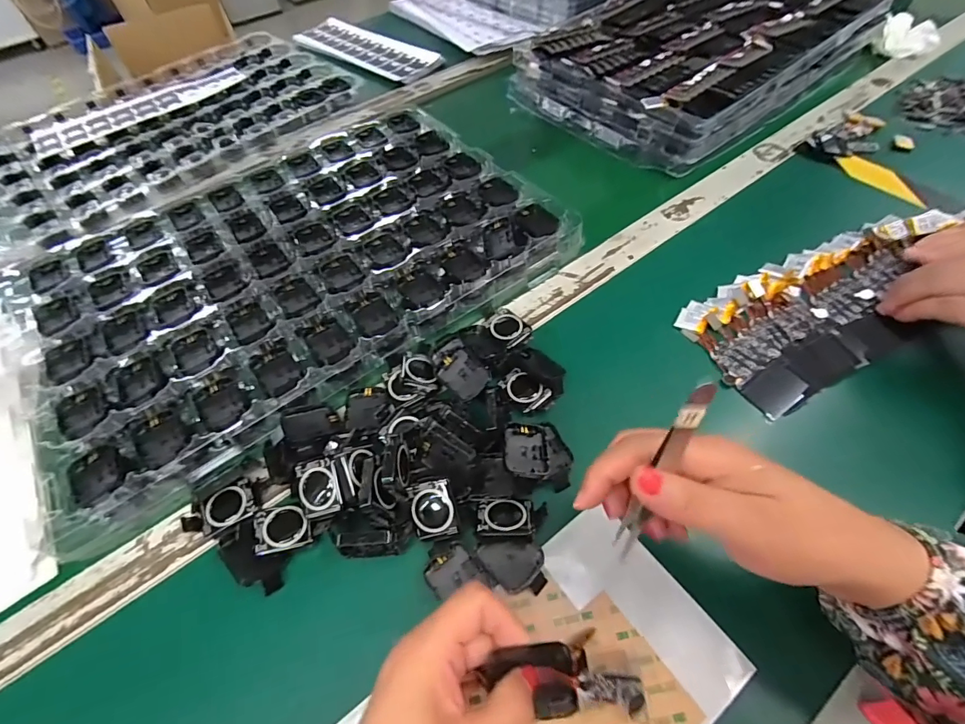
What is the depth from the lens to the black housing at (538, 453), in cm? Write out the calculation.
Edges: (503, 457), (573, 457)
True size across the line of sight ~ 5.1 cm
Size in pixels = 573 - 503 = 70 px
Focal length ~ 440 px
Depth = focal length * true size / size in pixels = 440 * 5.1 / 70 = 32.1 cm
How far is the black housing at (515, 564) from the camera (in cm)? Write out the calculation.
Edges: (476, 557), (544, 557)
True size across the line of sight ~ 4.4 cm
Size in pixels = 544 - 476 = 68 px
Depth = focal length * true size / size in pixels = 440 * 4.4 / 68 = 28.5 cm
